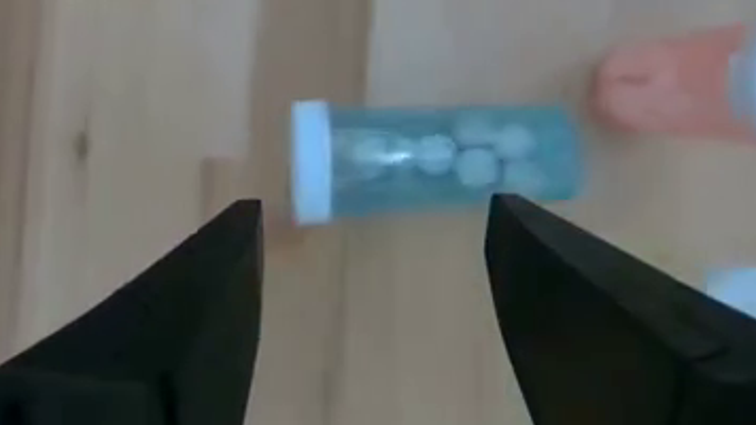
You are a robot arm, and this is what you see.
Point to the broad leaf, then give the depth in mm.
This photo doesn't show any broad leaf.

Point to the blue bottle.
(438, 151)

